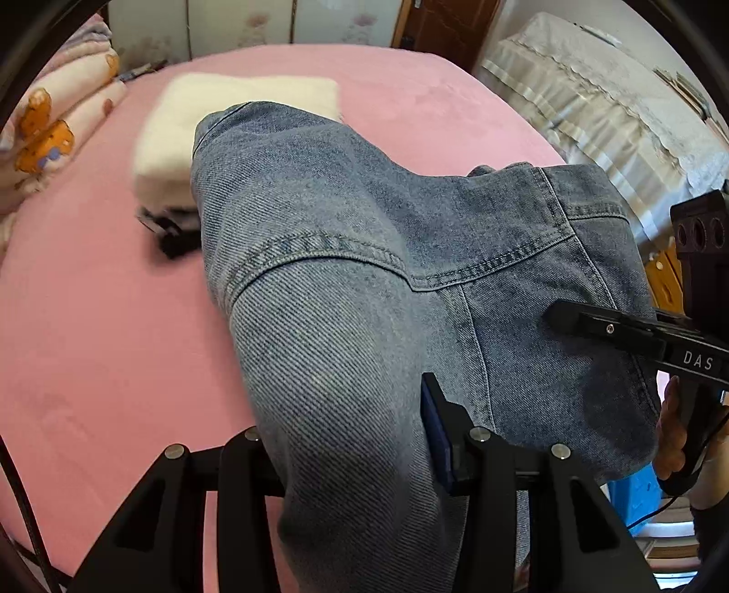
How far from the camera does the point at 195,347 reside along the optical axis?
0.26 metres

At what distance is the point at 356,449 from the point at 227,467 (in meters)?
0.04

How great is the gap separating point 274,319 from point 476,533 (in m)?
0.07

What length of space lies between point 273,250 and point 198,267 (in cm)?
28.8

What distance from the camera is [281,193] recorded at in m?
0.10

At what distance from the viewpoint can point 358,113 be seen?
512 millimetres

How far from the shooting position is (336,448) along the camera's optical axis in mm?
62

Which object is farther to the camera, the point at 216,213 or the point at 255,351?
the point at 216,213

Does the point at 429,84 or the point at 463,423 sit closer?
the point at 463,423

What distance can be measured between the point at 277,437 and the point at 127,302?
353 mm

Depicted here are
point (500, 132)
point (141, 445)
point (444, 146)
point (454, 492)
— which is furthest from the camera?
point (500, 132)

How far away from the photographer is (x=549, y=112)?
2.913 feet

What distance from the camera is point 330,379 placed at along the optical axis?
6.7 centimetres

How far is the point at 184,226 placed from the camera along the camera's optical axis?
0.876ft

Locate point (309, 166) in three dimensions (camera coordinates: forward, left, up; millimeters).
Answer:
(108, 23, 62)

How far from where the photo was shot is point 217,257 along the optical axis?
0.09 metres

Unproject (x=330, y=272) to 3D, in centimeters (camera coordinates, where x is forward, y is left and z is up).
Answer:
(8.3, 1.0, 1.1)
